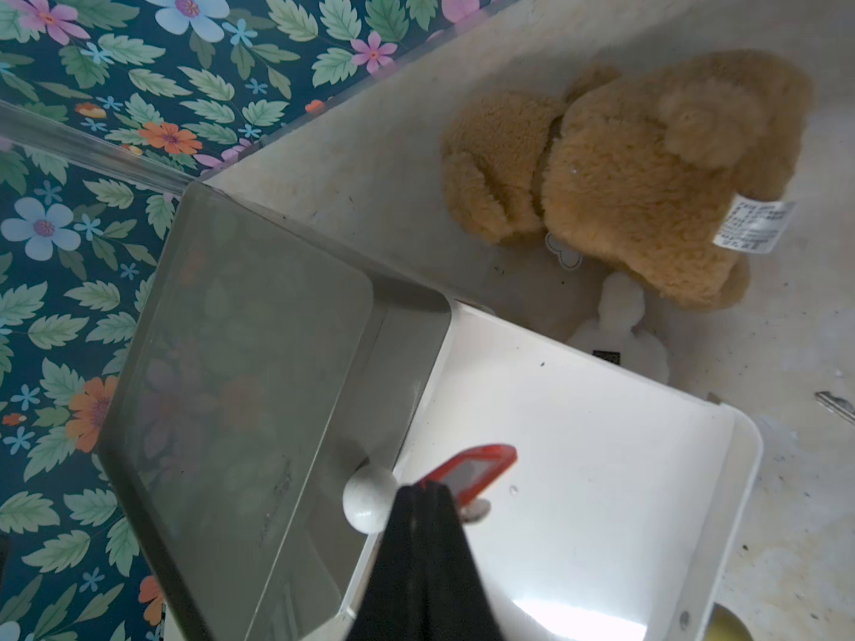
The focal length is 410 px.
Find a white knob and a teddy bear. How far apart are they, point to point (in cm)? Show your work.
White knob: pixel (371, 487), depth: about 19.4 cm
Teddy bear: pixel (621, 167), depth: about 21.2 cm
Offset across the image: about 19.5 cm
Depth offset = 21.2 - 19.4 = 1.8 cm
Total distance = sqrt(offset across the image^2 + depth offset^2) = sqrt(19.5^2 + 1.8^2) = 19.6 cm
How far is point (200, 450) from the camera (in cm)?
22.1
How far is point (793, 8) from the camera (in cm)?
29.0
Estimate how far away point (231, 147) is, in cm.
68.7
